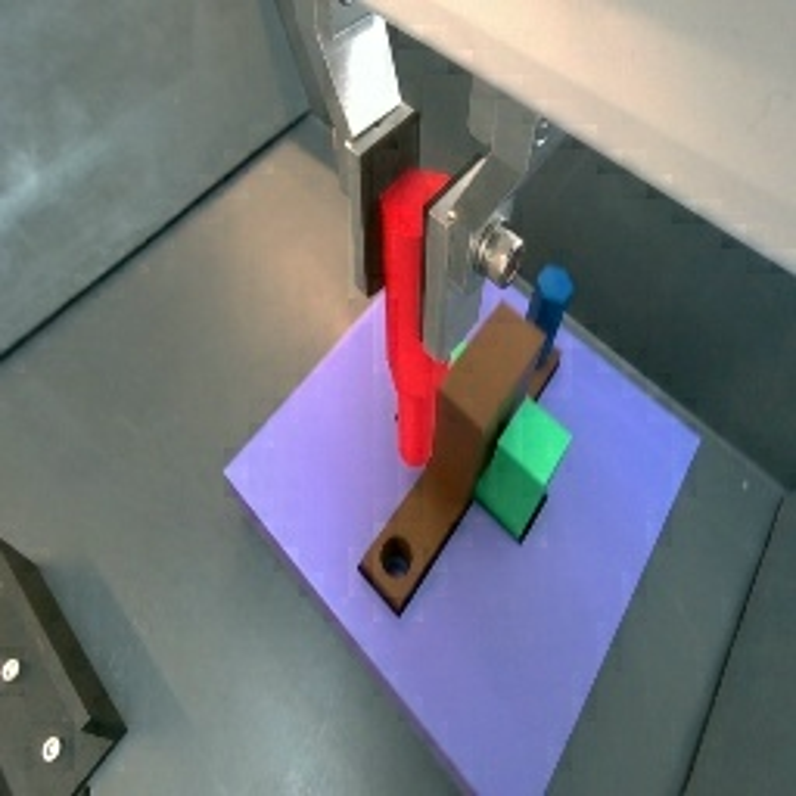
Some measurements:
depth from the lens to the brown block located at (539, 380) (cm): 34
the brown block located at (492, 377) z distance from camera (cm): 25
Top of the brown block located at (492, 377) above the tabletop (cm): 13
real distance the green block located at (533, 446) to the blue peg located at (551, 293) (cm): 8
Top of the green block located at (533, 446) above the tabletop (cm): 11
